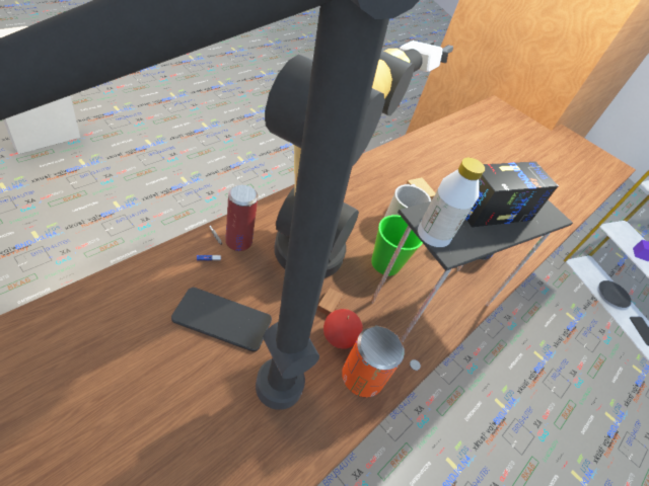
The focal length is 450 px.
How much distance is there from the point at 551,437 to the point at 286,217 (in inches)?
56.23

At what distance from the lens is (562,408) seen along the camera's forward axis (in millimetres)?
1717

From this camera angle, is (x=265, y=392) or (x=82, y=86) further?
(x=265, y=392)

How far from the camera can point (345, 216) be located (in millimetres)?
795

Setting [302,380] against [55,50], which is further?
[302,380]

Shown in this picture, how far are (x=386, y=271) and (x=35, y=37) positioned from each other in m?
0.624

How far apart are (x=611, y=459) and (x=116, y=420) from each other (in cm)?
174.4

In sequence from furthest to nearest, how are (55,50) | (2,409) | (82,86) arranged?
(2,409), (82,86), (55,50)

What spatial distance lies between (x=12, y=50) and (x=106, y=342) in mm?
542

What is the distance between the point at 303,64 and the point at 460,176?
24.3 centimetres

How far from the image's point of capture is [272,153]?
7.833 feet

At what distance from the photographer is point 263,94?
9.020 feet

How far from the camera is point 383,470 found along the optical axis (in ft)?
4.704

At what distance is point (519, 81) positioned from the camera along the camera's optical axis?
1496mm

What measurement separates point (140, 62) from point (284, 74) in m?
0.300

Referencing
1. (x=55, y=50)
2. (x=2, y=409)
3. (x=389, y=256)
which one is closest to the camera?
(x=55, y=50)

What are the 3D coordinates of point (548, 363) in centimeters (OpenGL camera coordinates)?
(92.1, -49.9, -184.2)

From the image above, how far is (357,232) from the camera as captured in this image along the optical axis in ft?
3.234

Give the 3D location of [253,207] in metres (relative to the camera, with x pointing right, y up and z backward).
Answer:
(-0.128, 0.065, -0.802)

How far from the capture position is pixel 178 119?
2414 millimetres

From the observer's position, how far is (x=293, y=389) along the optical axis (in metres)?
0.683

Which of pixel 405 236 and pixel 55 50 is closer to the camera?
pixel 55 50

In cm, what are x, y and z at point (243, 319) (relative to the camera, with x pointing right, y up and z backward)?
(-14.0, -13.3, -77.6)
